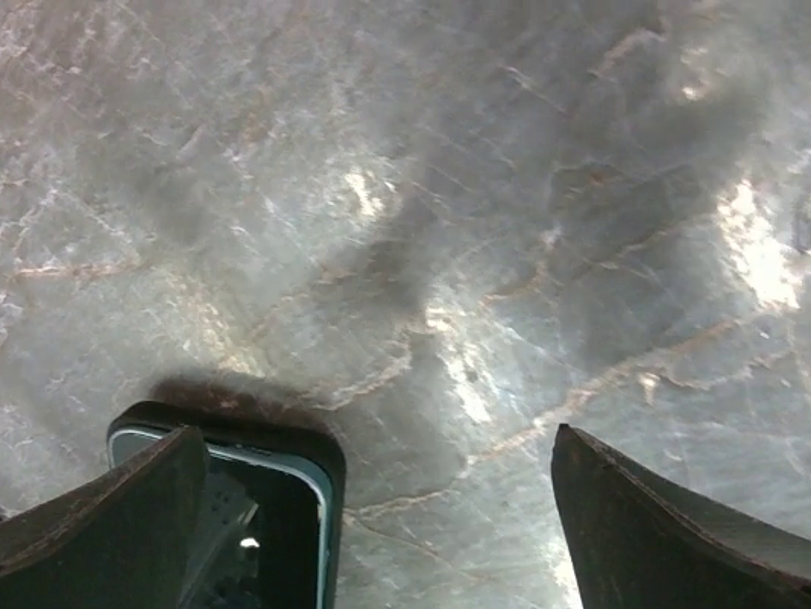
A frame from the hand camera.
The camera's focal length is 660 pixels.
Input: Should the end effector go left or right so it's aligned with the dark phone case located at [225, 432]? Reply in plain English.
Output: In this image, the dark phone case located at [225, 432] sits on the gripper's left.
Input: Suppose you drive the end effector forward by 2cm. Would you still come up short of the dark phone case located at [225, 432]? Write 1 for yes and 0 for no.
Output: 1
